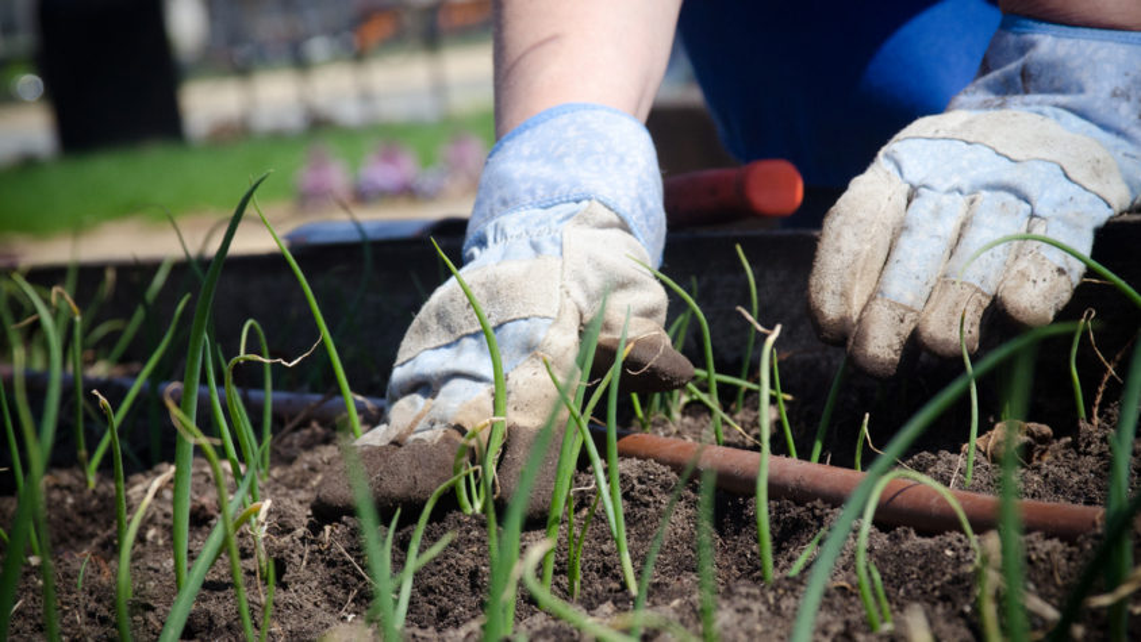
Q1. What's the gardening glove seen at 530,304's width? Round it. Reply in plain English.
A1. The width across the gardening glove seen at 530,304 works out to 5in.

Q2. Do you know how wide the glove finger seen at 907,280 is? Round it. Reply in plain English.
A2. A gripper closing on the glove finger seen at 907,280 needs an opening of about 1in.

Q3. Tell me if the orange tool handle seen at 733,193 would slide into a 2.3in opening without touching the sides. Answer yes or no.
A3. Yes

